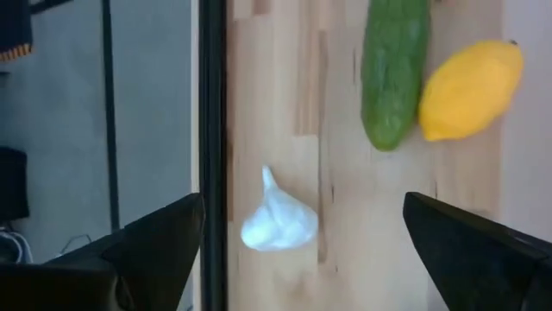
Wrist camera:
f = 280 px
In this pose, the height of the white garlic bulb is 0.052 metres.
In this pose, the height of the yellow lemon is 0.044 metres.
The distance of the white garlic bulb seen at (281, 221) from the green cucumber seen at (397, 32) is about 0.152 metres.
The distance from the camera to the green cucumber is 0.183 metres.
